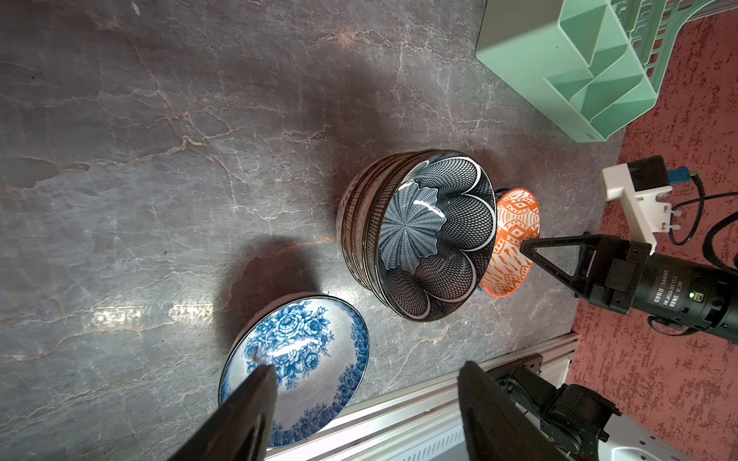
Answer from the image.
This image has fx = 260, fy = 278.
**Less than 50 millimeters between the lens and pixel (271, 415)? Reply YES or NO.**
NO.

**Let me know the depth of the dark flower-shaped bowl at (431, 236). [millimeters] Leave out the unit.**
231

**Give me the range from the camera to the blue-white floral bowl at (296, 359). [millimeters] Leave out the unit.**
245

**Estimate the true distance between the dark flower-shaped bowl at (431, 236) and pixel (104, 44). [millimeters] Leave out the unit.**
250

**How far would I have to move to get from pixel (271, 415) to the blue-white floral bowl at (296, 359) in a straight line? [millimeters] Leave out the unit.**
165

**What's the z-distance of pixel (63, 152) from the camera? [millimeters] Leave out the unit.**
151

